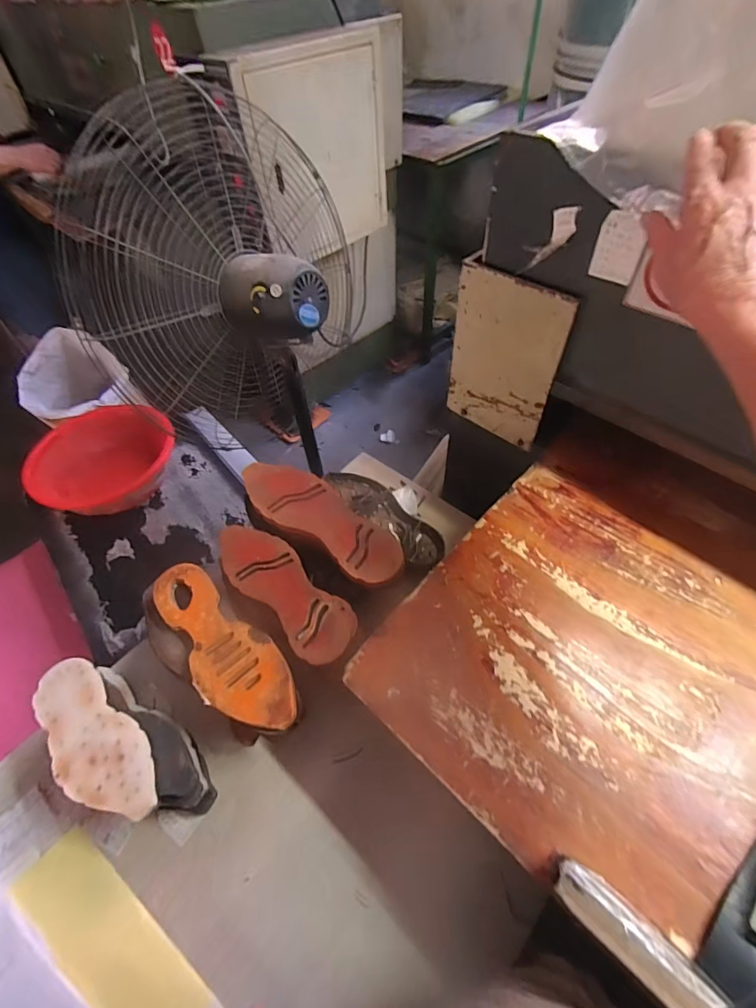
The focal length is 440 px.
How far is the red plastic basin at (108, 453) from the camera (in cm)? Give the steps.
Endpoints: (25, 459), (168, 459)
True span ≈ 43.4 cm
Span in the image = 168 − 25 = 143 px
Depth = focal length × true span ÷ span in the image = 440 × 43.4 ÷ 143 = 133.5 cm
